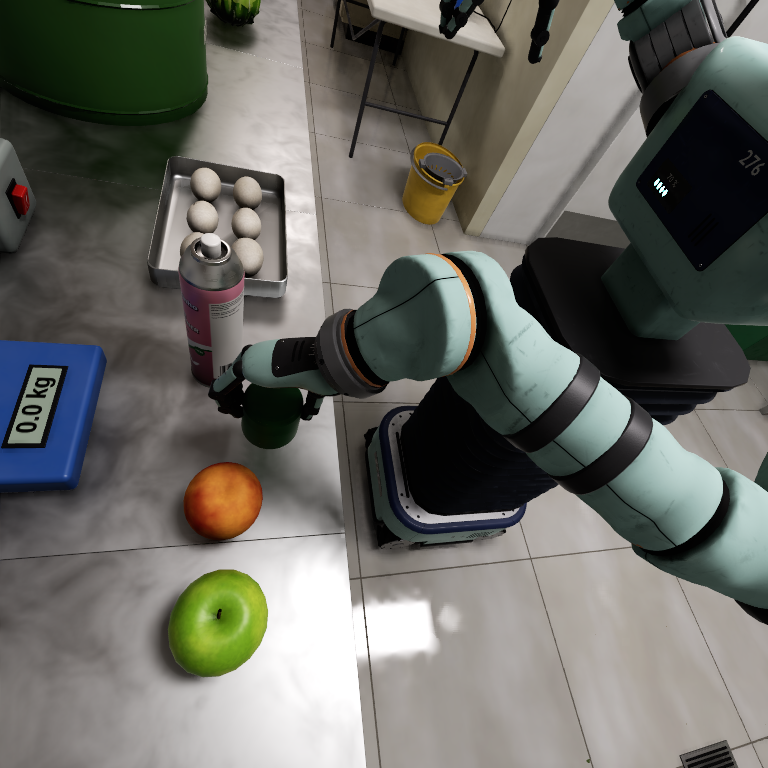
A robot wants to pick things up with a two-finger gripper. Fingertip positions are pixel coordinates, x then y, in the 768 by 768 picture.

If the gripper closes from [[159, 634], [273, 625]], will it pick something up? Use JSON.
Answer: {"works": true}

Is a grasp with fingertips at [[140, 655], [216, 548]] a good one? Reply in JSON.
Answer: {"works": false, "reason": "slips"}

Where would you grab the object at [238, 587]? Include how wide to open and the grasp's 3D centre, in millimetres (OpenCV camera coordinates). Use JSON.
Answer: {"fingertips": [[157, 651], [274, 593]], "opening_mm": 90, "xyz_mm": [-130, 188, 338]}

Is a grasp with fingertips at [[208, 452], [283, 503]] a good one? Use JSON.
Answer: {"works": false, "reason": "slips"}

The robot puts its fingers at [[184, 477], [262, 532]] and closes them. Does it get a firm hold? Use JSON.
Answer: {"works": true}

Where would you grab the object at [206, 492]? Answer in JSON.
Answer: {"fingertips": [[171, 510], [272, 496]]}

